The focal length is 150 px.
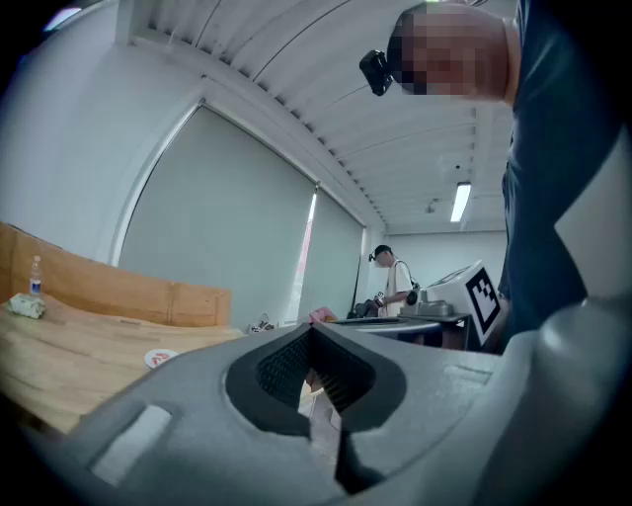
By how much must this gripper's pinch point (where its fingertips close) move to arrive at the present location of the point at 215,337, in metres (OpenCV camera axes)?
(-0.622, 0.469, 0.628)

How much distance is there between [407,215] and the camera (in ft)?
10.82

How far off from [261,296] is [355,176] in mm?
2444

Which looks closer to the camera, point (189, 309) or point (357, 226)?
point (189, 309)

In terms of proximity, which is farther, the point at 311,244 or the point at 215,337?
the point at 311,244

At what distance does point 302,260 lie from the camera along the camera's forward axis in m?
2.00

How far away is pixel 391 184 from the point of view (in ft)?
8.00

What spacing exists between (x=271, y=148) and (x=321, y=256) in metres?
1.65

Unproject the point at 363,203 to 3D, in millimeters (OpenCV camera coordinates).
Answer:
(999, -1032, 2954)

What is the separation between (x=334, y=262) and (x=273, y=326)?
1435 millimetres

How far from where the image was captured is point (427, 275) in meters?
3.20

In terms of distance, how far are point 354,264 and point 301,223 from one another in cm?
165.0

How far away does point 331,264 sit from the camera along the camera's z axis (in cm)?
249.9

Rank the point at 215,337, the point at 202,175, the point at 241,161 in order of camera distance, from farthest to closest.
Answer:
the point at 241,161 > the point at 202,175 > the point at 215,337

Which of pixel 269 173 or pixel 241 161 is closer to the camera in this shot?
pixel 241 161

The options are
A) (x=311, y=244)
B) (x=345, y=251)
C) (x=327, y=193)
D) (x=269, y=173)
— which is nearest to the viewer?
(x=269, y=173)

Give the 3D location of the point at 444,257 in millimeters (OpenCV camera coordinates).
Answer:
(3230, 129, 3060)

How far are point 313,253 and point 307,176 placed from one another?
1.15m

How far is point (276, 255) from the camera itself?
1.70 meters

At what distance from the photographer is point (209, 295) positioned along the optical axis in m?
0.91

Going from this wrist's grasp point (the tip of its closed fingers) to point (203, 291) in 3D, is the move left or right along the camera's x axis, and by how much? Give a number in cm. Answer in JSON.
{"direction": "left", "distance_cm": 79.1}

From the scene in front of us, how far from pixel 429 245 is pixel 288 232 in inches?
142.83

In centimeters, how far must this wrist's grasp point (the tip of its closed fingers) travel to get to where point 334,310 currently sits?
264.7

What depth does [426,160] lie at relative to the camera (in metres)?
1.72

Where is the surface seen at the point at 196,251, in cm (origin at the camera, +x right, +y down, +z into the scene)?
(-99.8, -0.7, 104.3)

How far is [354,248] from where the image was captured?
313.9cm

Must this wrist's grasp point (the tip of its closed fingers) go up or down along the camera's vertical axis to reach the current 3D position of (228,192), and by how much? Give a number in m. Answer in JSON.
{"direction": "up", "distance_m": 0.627}
